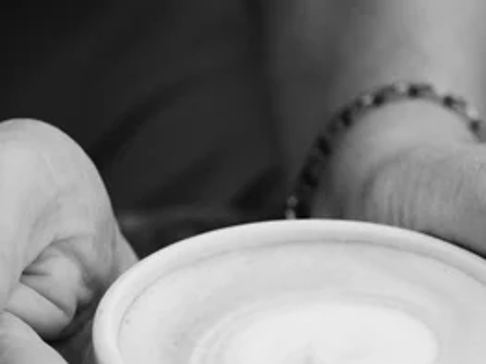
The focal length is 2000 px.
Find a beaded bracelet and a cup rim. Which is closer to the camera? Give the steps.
Beaded bracelet: at (355, 115), depth ≈ 48.0 cm
Cup rim: at (326, 233), depth ≈ 38.6 cm
Comparison: 38.6 < 48.0
Closer: cup rim
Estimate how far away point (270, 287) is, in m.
0.381
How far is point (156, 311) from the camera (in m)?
0.370
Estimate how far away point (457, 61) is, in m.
0.499
